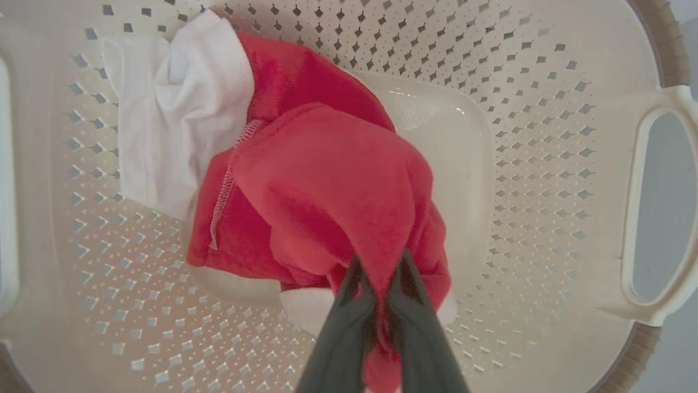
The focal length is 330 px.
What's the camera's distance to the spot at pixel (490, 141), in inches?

8

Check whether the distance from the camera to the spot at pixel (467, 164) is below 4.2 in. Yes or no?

No

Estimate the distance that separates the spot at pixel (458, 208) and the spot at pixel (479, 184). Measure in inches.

1

